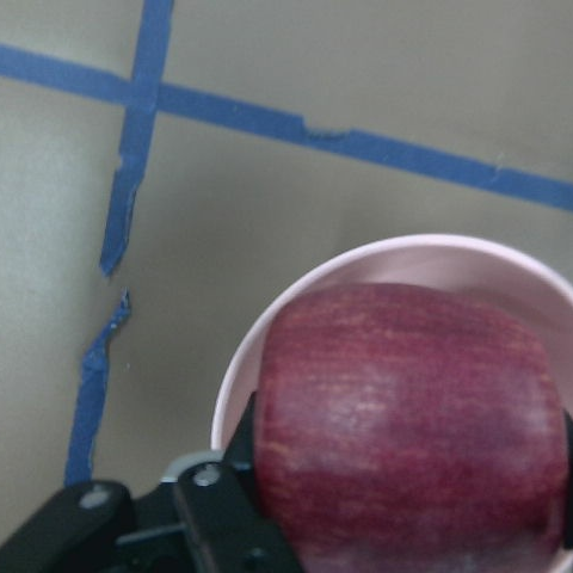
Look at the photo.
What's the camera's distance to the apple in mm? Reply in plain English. The apple is at a depth of 112 millimeters.
